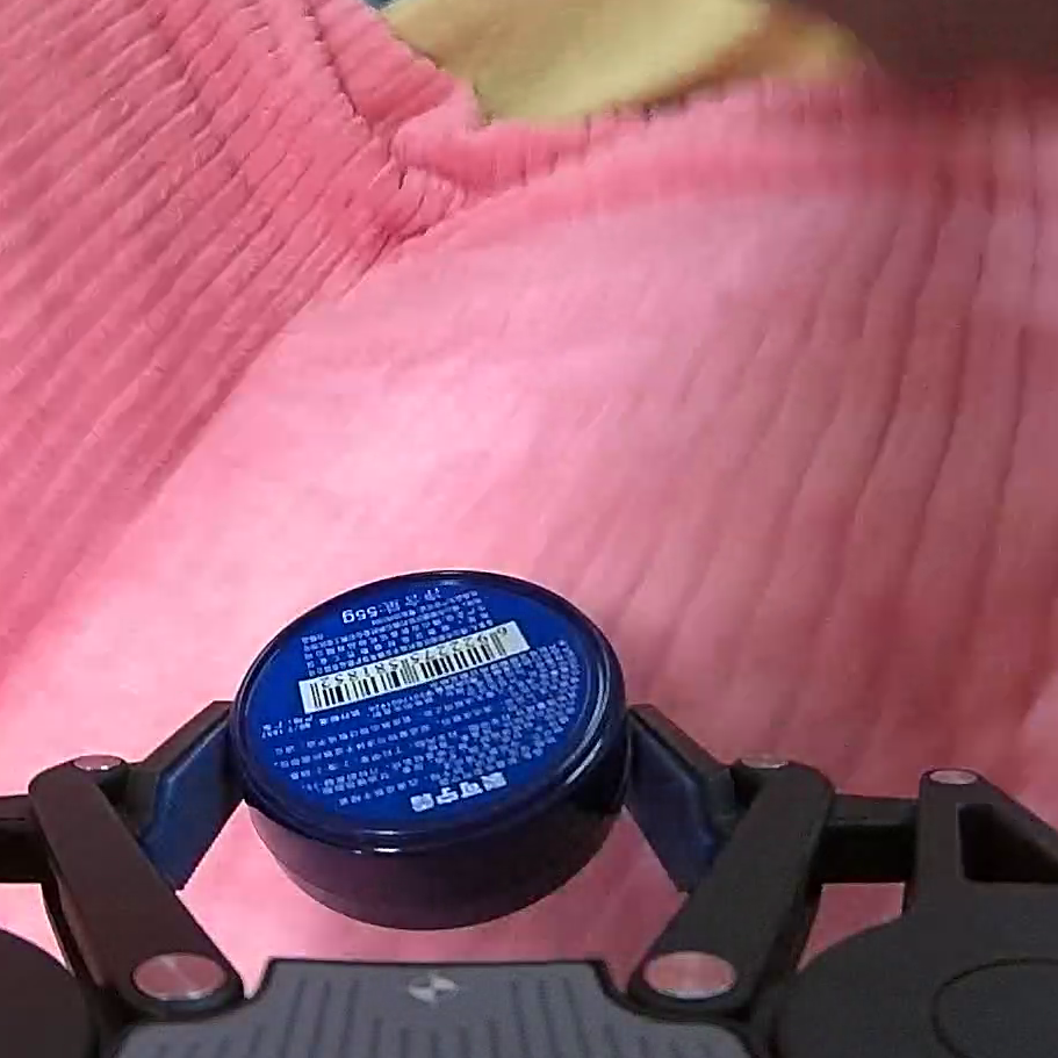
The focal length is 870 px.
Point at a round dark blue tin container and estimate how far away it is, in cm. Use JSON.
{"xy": [431, 745], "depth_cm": 11.9}
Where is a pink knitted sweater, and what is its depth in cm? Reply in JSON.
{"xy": [88, 344], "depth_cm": 42.9}
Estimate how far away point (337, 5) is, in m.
0.499
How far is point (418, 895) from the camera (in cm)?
11.4
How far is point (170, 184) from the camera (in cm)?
47.7
